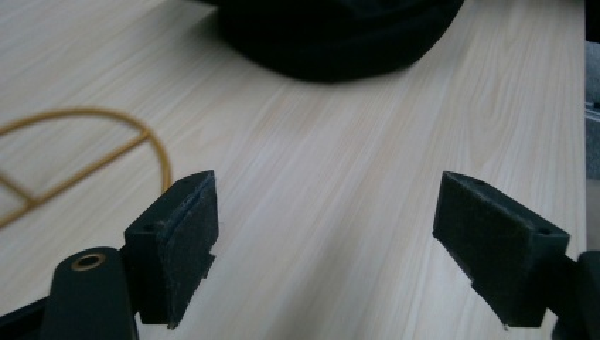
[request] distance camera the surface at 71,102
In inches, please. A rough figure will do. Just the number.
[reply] 10
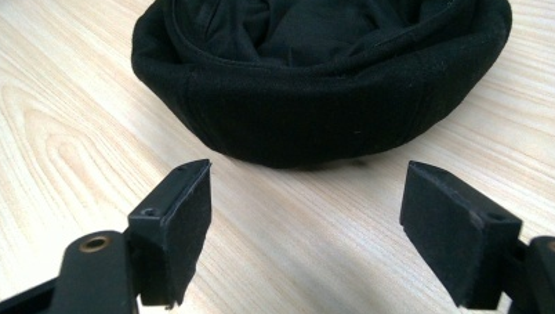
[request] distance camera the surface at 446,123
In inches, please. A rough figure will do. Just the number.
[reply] 7
